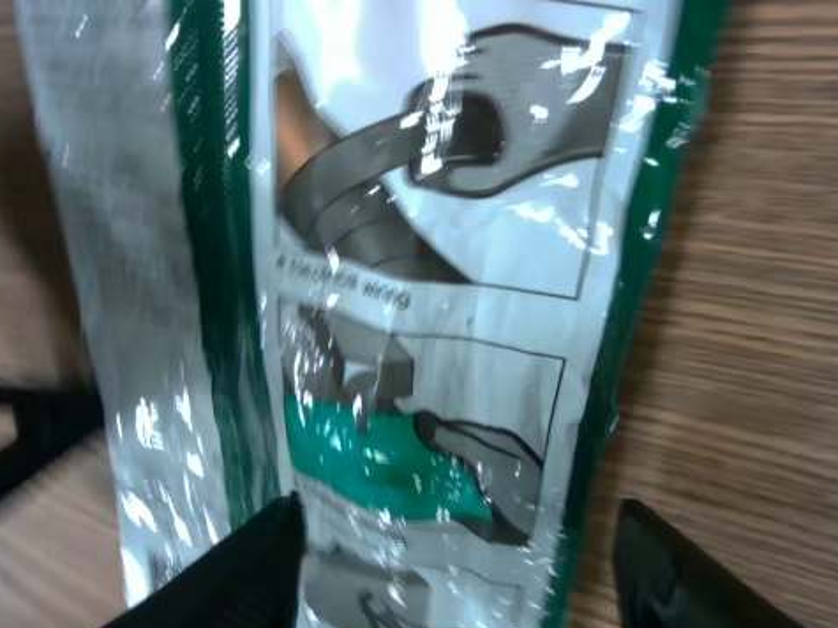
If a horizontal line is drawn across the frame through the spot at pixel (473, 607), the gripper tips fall above it.
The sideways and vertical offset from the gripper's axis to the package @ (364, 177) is 1.5 cm left and 5.3 cm up.
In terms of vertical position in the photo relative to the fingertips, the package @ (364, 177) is further up.
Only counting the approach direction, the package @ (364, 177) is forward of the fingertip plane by 2.1 cm.
